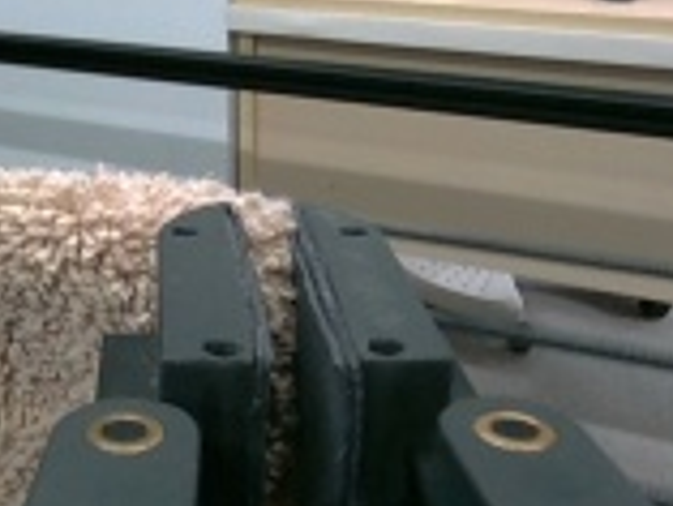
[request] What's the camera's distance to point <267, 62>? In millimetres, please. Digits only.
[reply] 1159
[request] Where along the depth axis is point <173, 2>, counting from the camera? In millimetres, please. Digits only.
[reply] 1477
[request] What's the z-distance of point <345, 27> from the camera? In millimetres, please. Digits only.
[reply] 1401
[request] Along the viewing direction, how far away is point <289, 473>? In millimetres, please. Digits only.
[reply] 99
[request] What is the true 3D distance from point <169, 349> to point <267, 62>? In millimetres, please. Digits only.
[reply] 1111
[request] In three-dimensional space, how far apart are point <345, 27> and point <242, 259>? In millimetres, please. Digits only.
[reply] 1347
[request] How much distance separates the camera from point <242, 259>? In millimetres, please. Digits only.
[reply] 97
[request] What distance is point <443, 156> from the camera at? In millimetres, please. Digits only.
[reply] 1507
